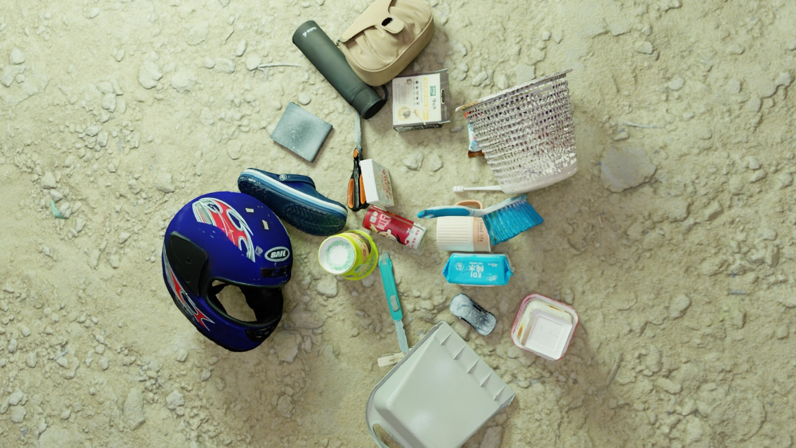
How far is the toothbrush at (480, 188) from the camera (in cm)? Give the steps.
Opposite edges: (451, 189), (502, 189)
Actual size across the view ≈ 10.6 cm
Size in pixels = 502 - 451 = 51 px
Focal length ≈ 570 px
Depth = focal length × actual size / size in pixels = 570 × 10.6 / 51 = 118.5 cm
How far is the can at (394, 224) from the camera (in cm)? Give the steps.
Opposite edges: (364, 215), (422, 239)
Actual size across the view ≈ 13.3 cm
Size in pixels = √((422 - 364)² + (239 - 215)²) = 63 px
Depth = focal length × actual size / size in pixels = 570 × 13.3 / 63 = 120.3 cm
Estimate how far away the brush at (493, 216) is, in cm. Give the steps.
Opposite edges: (418, 217), (528, 202)
Actual size across the view ≈ 20.7 cm
Size in pixels = √((528 - 418)² + (217 - 202)²) = 111 px
Depth = focal length × actual size / size in pixels = 570 × 20.7 / 111 = 106.3 cm
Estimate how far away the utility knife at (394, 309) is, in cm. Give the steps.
Opposite edges: (383, 253), (404, 353)
Actual size across the view ≈ 21.7 cm
Size in pixels = √((404 - 383)² + (353 - 253)²) = 102 px
Depth = focal length × actual size / size in pixels = 570 × 21.7 / 102 = 121.3 cm
